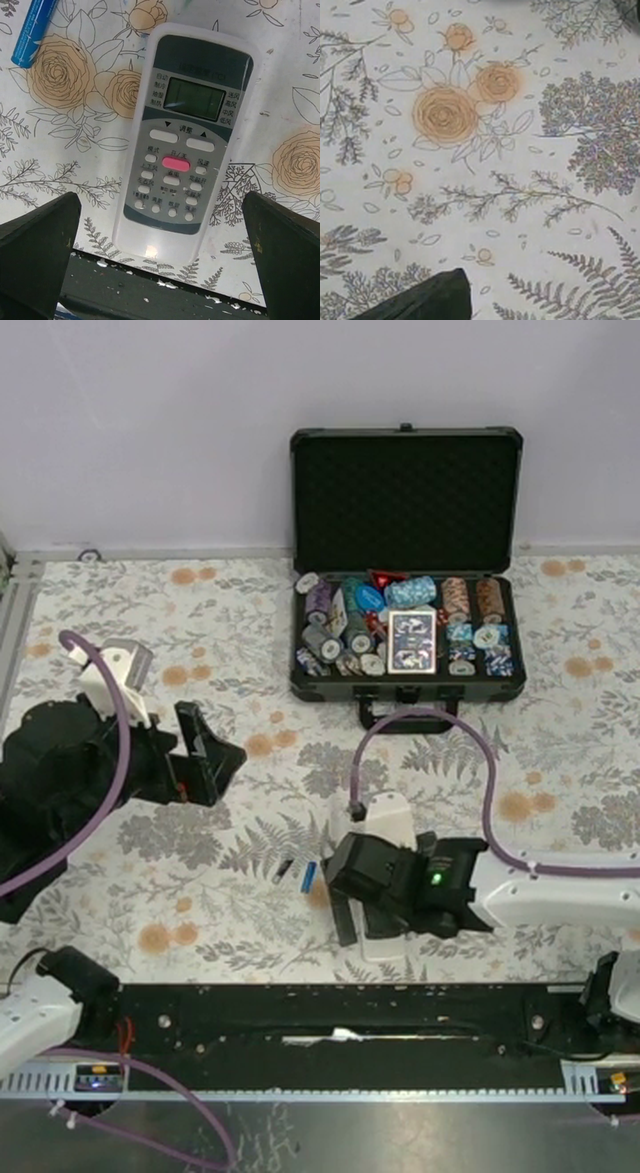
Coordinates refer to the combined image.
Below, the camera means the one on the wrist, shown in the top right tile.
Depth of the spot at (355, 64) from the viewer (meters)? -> ~0.442 m
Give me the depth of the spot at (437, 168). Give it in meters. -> ~0.424 m
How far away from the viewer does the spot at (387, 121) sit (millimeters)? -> ~432 mm
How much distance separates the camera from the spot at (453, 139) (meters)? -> ~0.432 m
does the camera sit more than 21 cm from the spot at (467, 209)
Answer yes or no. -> yes
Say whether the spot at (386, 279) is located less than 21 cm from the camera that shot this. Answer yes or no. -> no
